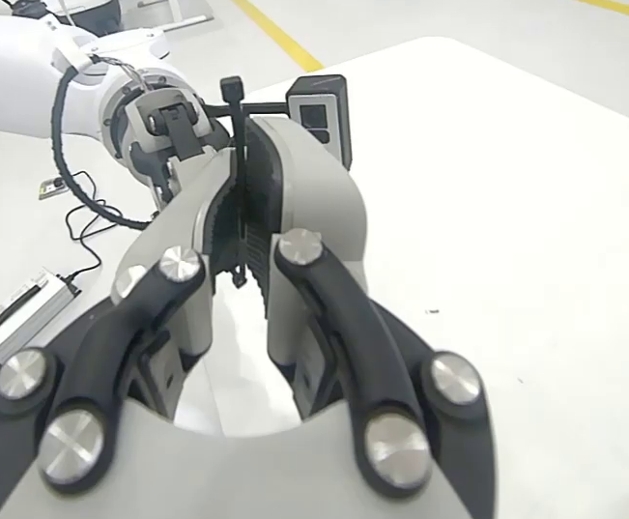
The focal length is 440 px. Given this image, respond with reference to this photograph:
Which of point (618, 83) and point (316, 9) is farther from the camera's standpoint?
point (316, 9)

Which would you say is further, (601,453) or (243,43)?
(243,43)

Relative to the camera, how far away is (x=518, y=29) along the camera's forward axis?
2.117 metres

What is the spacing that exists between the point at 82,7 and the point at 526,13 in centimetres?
257.6

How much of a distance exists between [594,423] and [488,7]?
8.316 ft

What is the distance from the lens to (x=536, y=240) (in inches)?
19.16

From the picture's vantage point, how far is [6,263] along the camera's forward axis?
1373 mm

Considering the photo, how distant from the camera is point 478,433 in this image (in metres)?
0.077

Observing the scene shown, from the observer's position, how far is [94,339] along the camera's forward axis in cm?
7.3

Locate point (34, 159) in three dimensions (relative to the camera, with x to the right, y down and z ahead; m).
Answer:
(-1.265, -0.432, 1.722)

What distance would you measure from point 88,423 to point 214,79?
2.234 metres

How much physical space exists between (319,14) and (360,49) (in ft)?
1.894

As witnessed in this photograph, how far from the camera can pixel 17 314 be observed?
46.41 inches

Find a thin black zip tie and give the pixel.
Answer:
(242,169)

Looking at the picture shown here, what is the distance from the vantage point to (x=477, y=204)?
1.711 feet

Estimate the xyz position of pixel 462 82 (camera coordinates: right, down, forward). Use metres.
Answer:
(0.232, -0.282, 0.675)

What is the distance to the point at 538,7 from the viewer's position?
7.330 ft

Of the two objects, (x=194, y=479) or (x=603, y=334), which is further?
(x=603, y=334)
